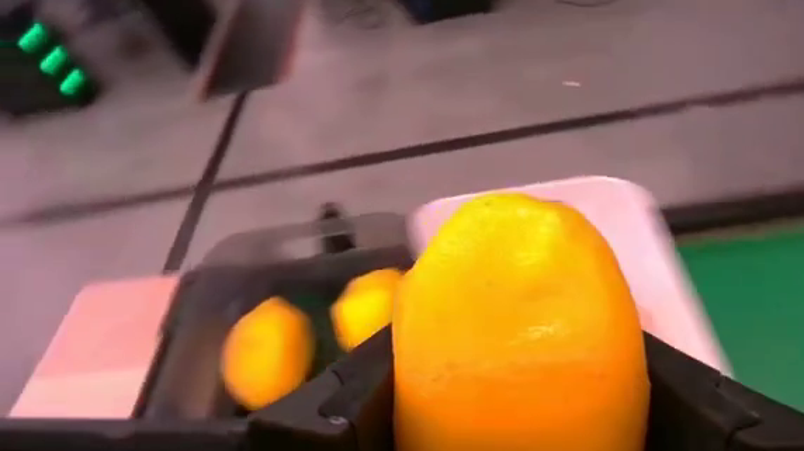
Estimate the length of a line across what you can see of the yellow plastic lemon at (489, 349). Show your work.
Actual span: about 4.3 cm
Endpoints: (394, 349), (644, 349)
Span in the image = 644 - 394 = 250 px
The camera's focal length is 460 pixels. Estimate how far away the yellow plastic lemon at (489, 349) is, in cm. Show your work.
Distance from the camera = focal length * actual span / span in the image = 460 * 4.3 / 250 = 7.9 cm
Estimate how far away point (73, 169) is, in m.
2.134
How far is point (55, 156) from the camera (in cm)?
223.3
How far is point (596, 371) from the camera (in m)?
0.072
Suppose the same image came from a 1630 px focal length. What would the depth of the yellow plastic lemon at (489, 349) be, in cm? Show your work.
Distance from the camera = focal length * actual span / span in the image = 1630 * 4.3 / 250 = 28.0 cm
